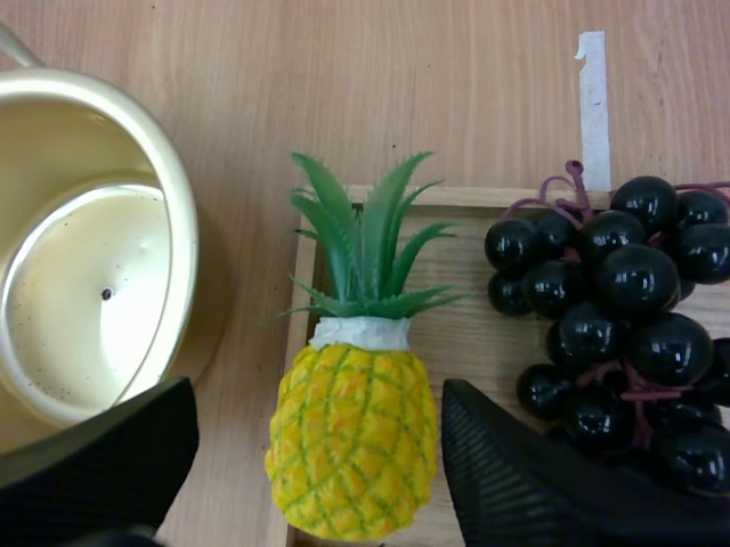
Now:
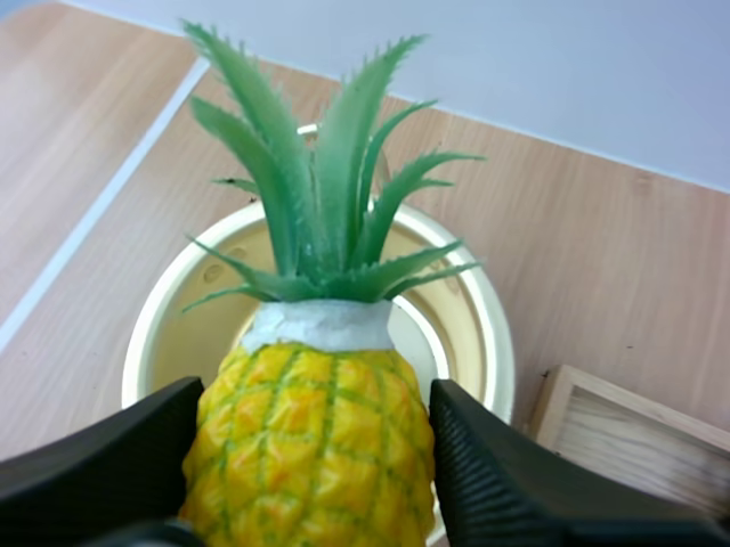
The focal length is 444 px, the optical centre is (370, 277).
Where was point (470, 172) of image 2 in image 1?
[193, 28]
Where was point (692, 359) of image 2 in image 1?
[458, 134]
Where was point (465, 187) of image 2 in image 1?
[192, 46]
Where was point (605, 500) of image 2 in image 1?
on the gripper
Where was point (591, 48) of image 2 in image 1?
out of view
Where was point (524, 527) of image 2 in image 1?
on the gripper
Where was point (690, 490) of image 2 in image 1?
[470, 263]
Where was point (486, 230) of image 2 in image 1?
[224, 84]
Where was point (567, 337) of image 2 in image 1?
[330, 162]
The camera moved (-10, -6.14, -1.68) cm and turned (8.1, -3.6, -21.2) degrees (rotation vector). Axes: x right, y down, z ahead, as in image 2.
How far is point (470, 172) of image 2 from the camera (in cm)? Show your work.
Match in image 1: (193, 28)
Lens distortion: small
Without the rotation = (193, 28) rotated by (-8.1, 3.6, 21.2) degrees = (317, 70)
Shift in x = 317 − 470 = -153 px
Pixels from centre = 317 − 370 = -53 px
Depth = (focal length × move right − pixels from centre × move ahead) ÷ shift = (444 × (-10) − (-53) × (-1.68)) ÷ (-153) = (-4440 − 89.04) ÷ (-153) = -4529.04 ÷ (-153) = 29.6 cm
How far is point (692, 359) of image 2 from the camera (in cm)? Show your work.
Match in image 1: (458, 134)
Lens distortion: small
Without the rotation = (458, 134) rotated by (-8.1, 3.6, 21.2) degrees = (518, 243)
Shift in x = 518 − 692 = -174 px
Pixels from centre = 518 − 370 = 148 px
Depth = (focal length × move right − pixels from centre × move ahead) ÷ shift = (444 × (-10) − 148 × (-1.68)) ÷ (-174) = (-4440 − (-248.64)) ÷ (-174) = -4191.36 ÷ (-174) = 24.1 cm
